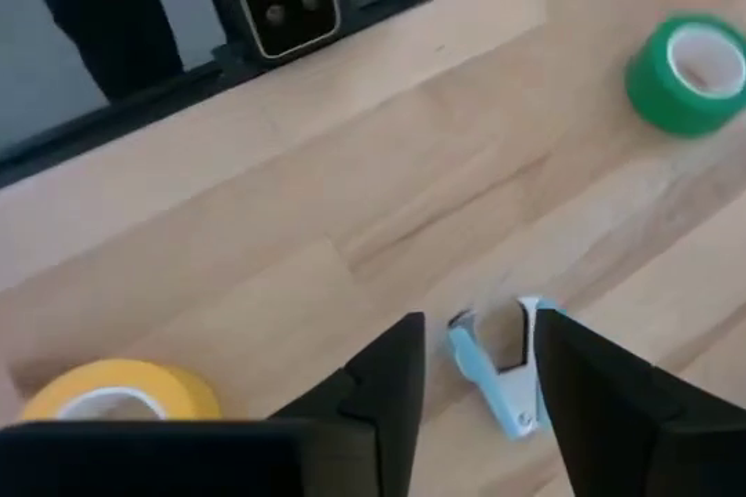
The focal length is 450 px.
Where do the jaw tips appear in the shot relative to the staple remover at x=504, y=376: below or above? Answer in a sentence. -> In the shot, the jaw tips are above the staple remover at x=504, y=376.
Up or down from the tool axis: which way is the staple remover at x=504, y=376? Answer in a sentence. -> To aim directly at the staple remover at x=504, y=376, the end effector must shift, in its own frame, down.
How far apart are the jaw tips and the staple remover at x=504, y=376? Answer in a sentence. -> The Euclidean distance from the gripper fingertips to the staple remover at x=504, y=376 is 8.1 cm.
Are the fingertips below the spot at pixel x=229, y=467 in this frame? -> No.
